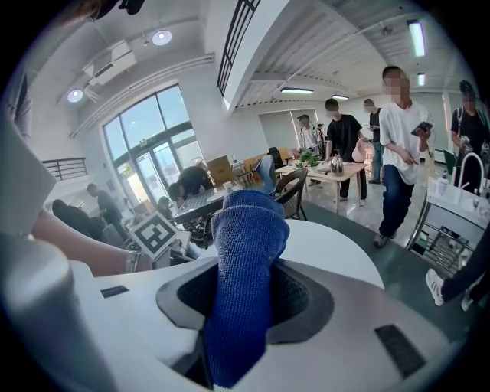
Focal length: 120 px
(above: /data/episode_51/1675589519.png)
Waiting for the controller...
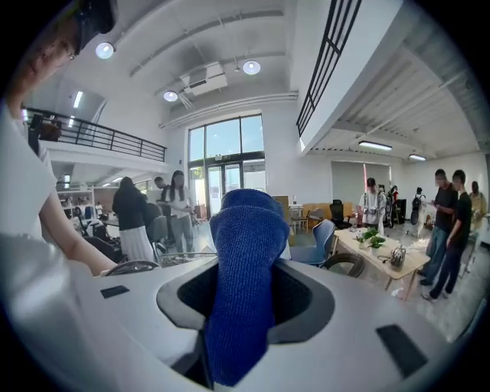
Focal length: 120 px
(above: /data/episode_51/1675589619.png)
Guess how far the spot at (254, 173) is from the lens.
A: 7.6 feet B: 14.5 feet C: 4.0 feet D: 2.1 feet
B
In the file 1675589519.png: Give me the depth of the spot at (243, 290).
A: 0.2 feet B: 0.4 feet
A
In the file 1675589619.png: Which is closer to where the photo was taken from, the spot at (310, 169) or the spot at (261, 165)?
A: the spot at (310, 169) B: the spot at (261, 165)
A
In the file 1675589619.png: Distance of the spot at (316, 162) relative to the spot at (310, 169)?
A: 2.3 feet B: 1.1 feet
B
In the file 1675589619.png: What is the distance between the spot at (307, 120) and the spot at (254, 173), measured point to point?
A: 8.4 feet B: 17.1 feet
A
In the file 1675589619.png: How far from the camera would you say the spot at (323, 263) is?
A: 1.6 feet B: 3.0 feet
B
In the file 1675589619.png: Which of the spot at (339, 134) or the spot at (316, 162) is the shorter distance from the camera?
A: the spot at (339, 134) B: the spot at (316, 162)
A
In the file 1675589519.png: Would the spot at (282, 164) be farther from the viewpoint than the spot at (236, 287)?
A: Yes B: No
A
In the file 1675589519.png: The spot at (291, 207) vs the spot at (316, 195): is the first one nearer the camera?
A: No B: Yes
B
